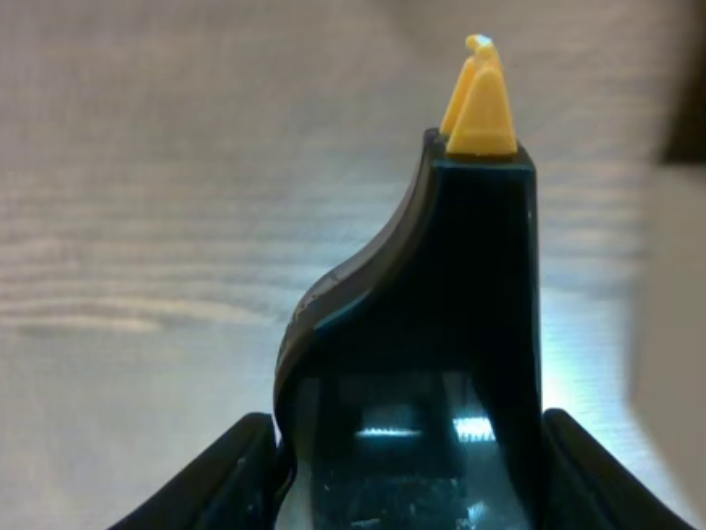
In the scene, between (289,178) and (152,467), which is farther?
(152,467)

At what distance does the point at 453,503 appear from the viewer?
0.083 metres

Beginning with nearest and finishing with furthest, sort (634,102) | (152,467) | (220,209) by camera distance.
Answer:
1. (634,102)
2. (220,209)
3. (152,467)

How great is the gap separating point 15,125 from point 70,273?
7.7 cm

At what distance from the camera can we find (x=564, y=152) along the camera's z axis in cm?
23.7

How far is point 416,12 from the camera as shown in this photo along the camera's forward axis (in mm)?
224

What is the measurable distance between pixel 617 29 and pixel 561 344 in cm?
15.4

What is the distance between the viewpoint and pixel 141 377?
303 mm

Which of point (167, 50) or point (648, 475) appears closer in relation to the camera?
point (167, 50)

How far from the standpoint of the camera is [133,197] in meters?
0.268

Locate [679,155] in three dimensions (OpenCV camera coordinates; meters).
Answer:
(0.152, -0.051, 0.231)

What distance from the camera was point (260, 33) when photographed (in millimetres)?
235

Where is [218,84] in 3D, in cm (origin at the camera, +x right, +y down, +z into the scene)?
(-6.1, -8.3, 24.5)

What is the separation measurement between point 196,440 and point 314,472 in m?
0.254

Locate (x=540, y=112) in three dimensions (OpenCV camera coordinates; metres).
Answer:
(0.086, -0.070, 0.232)

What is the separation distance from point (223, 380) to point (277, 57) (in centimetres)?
17.3

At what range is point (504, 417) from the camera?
79 millimetres

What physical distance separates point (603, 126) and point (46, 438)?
0.352m

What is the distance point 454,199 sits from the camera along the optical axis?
7.2cm

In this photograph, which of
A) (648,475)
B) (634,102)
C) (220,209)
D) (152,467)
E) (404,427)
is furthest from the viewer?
(152,467)

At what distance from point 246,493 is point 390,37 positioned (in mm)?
204

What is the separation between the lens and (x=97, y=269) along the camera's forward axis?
0.283 metres
